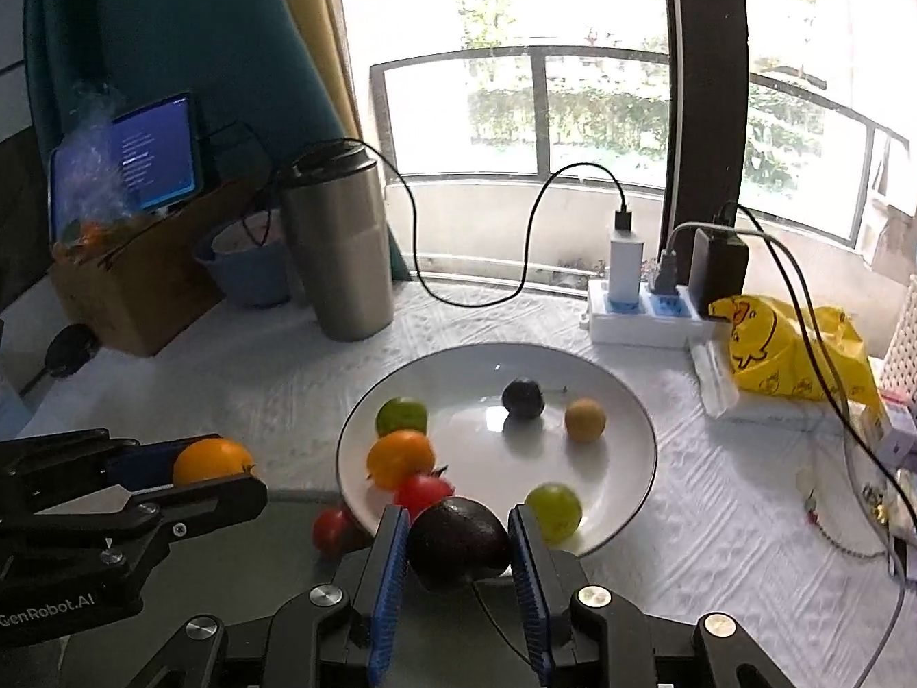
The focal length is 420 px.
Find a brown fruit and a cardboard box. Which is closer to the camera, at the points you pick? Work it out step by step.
Brown fruit: at (583, 420), depth ≈ 23.6 cm
Cardboard box: at (133, 288), depth ≈ 34.0 cm
Compare the depths: 23.6 < 34.0
Closer to the camera: brown fruit
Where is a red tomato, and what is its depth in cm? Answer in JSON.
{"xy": [334, 530], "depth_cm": 19.3}
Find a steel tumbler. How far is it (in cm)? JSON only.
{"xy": [338, 251], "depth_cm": 30.8}
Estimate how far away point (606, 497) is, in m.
0.209
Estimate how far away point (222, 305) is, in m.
0.461
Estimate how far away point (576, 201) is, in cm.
158.4
